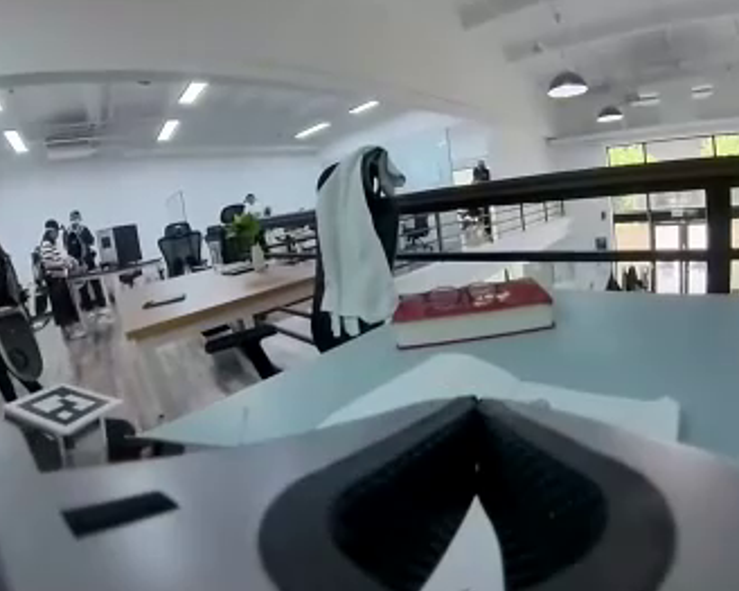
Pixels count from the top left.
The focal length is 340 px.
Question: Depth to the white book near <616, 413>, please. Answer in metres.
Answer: Roughly 0.278 metres.

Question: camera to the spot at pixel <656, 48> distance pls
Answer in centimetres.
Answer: Roughly 332.7 centimetres.

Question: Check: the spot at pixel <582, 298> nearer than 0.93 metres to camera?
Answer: Yes.

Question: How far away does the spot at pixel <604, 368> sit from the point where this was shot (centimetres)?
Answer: Roughly 36.3 centimetres.

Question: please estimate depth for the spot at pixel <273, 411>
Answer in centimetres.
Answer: Roughly 48.4 centimetres.

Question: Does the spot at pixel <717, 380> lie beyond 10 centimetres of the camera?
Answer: Yes.

